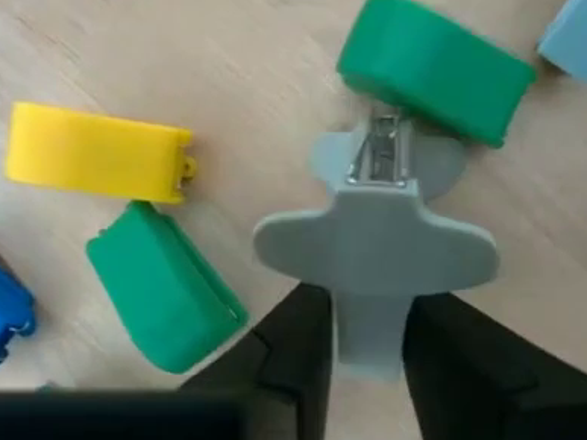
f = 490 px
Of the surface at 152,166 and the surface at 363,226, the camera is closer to the surface at 363,226.
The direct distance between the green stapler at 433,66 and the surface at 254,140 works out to 4.7 cm.
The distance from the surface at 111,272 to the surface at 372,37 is 7.6 cm.
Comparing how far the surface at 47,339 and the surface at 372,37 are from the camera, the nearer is the surface at 372,37.
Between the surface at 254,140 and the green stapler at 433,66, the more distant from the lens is the surface at 254,140.
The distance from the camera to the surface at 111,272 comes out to 11.2 cm.
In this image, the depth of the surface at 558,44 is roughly 8.9 cm.
